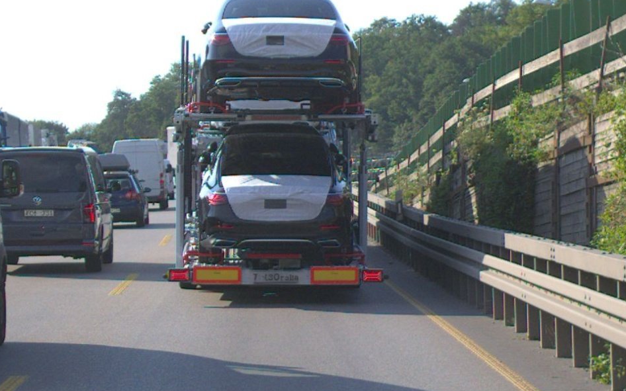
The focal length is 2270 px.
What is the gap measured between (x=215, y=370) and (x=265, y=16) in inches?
362

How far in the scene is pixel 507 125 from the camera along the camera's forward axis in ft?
115

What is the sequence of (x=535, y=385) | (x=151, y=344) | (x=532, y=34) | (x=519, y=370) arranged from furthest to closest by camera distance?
(x=532, y=34), (x=151, y=344), (x=519, y=370), (x=535, y=385)

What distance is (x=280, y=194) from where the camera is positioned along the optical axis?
2595 centimetres

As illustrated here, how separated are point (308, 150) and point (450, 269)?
6.22 m

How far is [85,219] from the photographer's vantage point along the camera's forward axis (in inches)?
1362

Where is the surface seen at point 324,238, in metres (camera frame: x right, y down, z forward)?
(0.13, 0.49, 26.00)

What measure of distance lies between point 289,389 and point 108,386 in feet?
4.35

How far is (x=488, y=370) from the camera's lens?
57.4 feet

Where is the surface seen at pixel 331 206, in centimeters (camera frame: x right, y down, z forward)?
(21, 13, 2603)

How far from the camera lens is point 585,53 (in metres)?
28.1

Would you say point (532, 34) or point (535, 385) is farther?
point (532, 34)

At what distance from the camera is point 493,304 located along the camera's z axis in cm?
2632

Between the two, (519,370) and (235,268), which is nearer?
(519,370)

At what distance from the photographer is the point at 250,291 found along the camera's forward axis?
28581 mm

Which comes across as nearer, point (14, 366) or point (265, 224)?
point (14, 366)

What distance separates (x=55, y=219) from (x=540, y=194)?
8612mm

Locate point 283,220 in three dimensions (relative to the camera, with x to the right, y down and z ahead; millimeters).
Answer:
(-337, 287, 25848)

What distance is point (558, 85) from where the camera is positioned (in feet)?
104

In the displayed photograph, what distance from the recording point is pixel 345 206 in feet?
86.0

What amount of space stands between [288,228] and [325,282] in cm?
188

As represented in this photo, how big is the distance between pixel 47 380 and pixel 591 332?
4539mm

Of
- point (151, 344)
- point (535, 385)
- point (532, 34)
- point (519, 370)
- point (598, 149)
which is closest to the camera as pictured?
point (535, 385)
